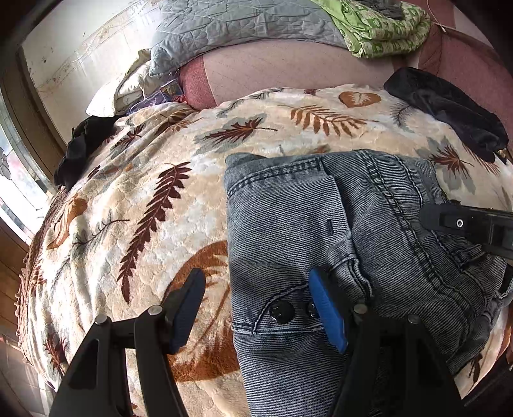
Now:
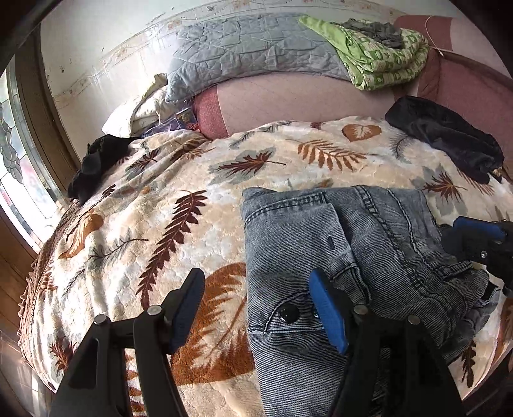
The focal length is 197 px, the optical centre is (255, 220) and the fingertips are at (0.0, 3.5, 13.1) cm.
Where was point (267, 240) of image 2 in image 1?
[253, 220]
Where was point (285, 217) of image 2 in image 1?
[275, 190]
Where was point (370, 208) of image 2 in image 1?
[375, 177]
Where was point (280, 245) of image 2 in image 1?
[269, 229]
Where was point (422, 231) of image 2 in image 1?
[434, 206]
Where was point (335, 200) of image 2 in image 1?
[334, 167]
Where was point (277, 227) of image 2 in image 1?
[265, 204]
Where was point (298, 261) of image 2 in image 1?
[291, 248]
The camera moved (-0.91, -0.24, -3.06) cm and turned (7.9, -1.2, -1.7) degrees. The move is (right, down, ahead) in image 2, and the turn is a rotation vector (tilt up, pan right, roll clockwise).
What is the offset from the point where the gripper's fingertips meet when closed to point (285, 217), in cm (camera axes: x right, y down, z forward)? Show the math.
Same point in image 1: (275, 190)
Lens distortion: small
With the camera's turn undone = (275, 190) rotated by (-7.9, 1.2, 1.7) degrees = (279, 218)
Parallax in x = 279 - 285 = -6 px, too small to triangulate
Depth by eye: about 16.8 cm
Right of the camera = (x - centre x) * depth / focal length = (285 - 255) * 16.8 / 197 = 2.6 cm
Down from the camera = (y - centre y) * depth / focal length = (217 - 220) * 16.8 / 197 = -0.3 cm
Offset = (right, down, depth) - fingertips = (2.6, -0.3, 16.8) - (0.0, 3.5, 13.1) = (2.6, -3.8, 3.7) cm
Between the fingers? no
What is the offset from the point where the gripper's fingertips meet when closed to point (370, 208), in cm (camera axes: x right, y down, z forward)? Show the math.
Same point in image 1: (375, 177)
Lens distortion: too large to triangulate
Depth by eye: about 16.4 cm
Right of the camera: about 10.9 cm
Down from the camera: about -1.2 cm
Offset = (right, down, depth) - fingertips = (10.9, -1.2, 16.4) - (0.0, 3.5, 13.1) = (10.9, -4.7, 3.3) cm
Between the fingers? no
